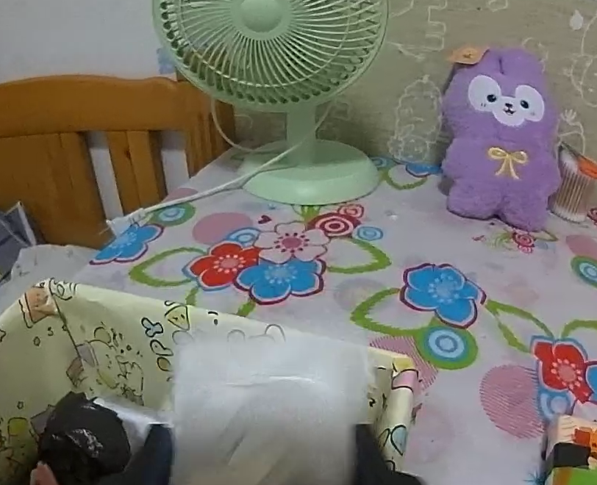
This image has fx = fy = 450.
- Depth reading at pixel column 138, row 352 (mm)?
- I'd say 211 millimeters.
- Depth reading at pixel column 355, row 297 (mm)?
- I'd say 361 millimeters.
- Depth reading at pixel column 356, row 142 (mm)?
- I'd say 636 millimeters.
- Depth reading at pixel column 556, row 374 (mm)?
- I'd say 286 millimeters.
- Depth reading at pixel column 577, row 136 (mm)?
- I'd say 517 millimeters.
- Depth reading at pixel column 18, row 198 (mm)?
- I'd say 866 millimeters.
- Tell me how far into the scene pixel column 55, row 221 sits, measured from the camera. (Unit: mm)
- Pixel column 55, row 221 sits about 862 millimeters away.
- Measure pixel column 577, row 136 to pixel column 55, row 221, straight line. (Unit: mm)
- Looks like 953 millimeters.
